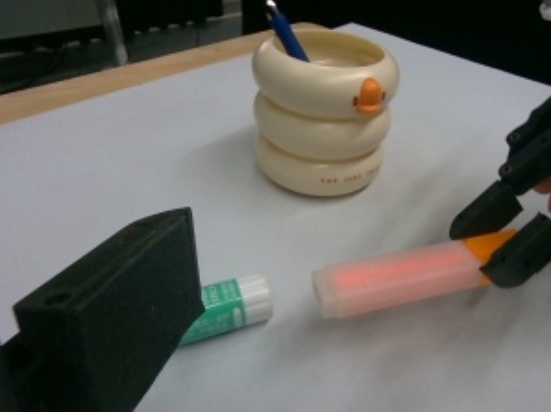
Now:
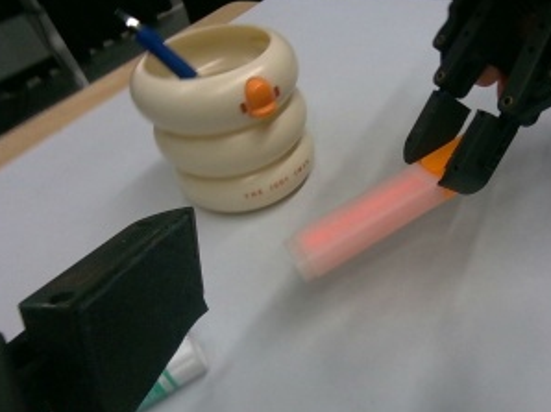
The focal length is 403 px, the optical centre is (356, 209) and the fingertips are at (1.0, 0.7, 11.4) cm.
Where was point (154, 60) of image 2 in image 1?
[278, 40]
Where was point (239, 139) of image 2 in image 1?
[328, 128]
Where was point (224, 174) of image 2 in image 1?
[302, 155]
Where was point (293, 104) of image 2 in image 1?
[383, 114]
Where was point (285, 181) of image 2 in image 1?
[358, 178]
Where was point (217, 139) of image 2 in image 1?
[309, 121]
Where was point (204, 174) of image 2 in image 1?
[284, 149]
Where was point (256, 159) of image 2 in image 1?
[336, 150]
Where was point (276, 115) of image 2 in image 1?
[373, 117]
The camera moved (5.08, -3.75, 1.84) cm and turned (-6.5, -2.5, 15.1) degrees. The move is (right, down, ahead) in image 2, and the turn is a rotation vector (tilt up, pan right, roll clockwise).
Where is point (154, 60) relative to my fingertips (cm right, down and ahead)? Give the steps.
Match in image 1: (278, 40)
Lens distortion: small
Without the rotation = (278, 40) rotated by (6.5, 2.5, -15.1) degrees = (243, 12)
Disparity in x = 243 − 154 = 89 px
Pixels from centre = 243 − 356 = -113 px
Depth = (focal length × move right − pixels from centre × move ahead) / disparity = (403 × 5.08 − (-113) × 1.84) / 89 = (2047.24 − (-207.92)) / 89 = 2255.16 / 89 = 25.3 cm
Right of the camera ≈ -12.8 cm
Down from the camera ≈ -9.5 cm
Offset = (right, down, depth) − fingertips = (-12.8, -9.5, 25.3) − (1.0, 0.7, 11.4) = (-13.8, -10.2, 13.9) cm
Would the fingertips close on that exact spot? no
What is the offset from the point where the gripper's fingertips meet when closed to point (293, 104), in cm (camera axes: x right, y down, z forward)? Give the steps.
Match in image 1: (383, 114)
Lens distortion: small
Without the rotation = (383, 114) rotated by (6.5, 2.5, -15.1) degrees = (369, 58)
Disparity in x = 369 − 293 = 76 px
Pixels from centre = 369 − 356 = 13 px
Depth = (focal length × move right − pixels from centre × move ahead) / disparity = (403 × 5.08 − 13 × 1.84) / 76 = (2047.24 − 23.92) / 76 = 2023.32 / 76 = 26.6 cm
Right of the camera = (x − centre x) × depth / focal length = (293 − 356) × 26.6 / 403 = -4.2 cm
Down from the camera = (y − centre y) × depth / focal length = (104 − 209) × 26.6 / 403 = -6.9 cm
Offset = (right, down, depth) − fingertips = (-4.2, -6.9, 26.6) − (1.0, 0.7, 11.4) = (-5.2, -7.6, 15.2) cm
Would the fingertips close on that exact spot? no
